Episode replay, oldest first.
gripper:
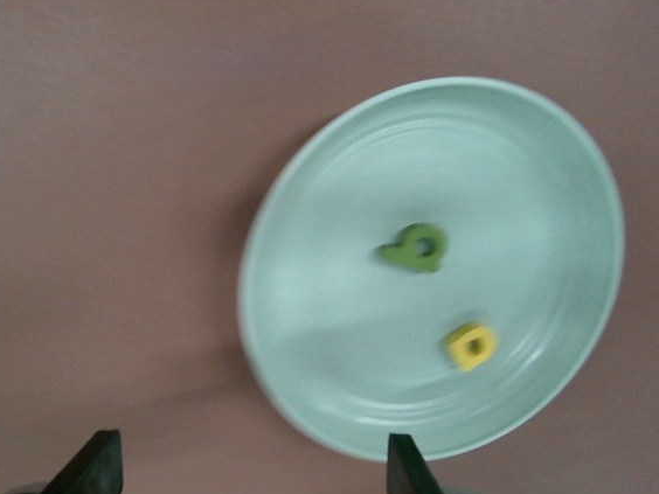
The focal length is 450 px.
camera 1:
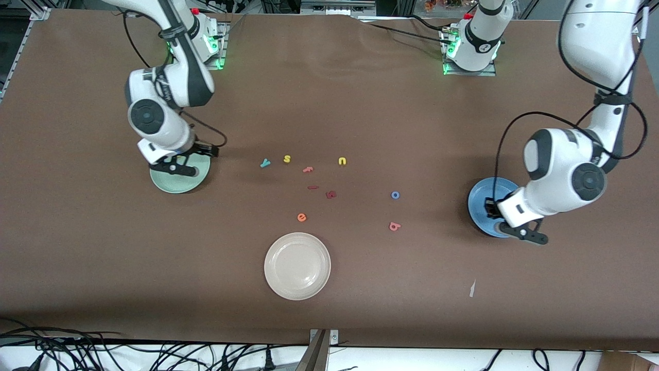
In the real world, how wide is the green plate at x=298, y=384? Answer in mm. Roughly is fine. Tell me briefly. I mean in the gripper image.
About 201 mm, judging by the image.
